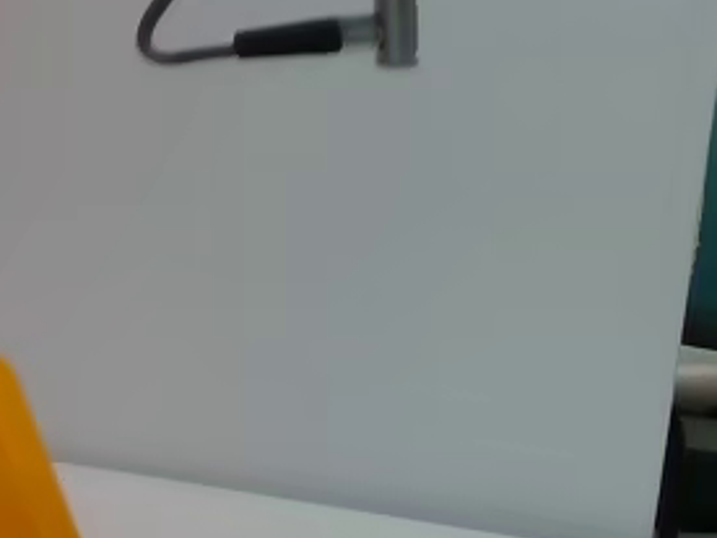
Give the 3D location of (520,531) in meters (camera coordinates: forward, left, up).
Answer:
(0.834, -0.086, -0.140)

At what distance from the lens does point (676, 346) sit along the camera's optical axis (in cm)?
80.7

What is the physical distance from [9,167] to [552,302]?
303 mm

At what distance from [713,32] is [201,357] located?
320 mm

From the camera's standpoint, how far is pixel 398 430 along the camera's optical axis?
84.3 centimetres

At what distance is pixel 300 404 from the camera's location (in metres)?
0.853

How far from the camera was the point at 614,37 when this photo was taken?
2.617 feet

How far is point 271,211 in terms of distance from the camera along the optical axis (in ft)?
2.778

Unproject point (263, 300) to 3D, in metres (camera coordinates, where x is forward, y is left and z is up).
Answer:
(0.852, 0.051, -0.017)

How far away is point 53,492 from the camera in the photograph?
20.36 inches

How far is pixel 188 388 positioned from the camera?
86.6 centimetres

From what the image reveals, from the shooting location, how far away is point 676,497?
215.6 cm

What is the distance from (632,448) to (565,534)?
0.059 meters

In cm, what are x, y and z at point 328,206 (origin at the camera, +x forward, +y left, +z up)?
(84.0, 1.6, 3.3)

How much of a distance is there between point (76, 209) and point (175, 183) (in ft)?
0.187

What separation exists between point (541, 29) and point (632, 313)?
0.153 metres

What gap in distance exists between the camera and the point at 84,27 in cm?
85.8

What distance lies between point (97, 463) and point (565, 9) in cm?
35.3
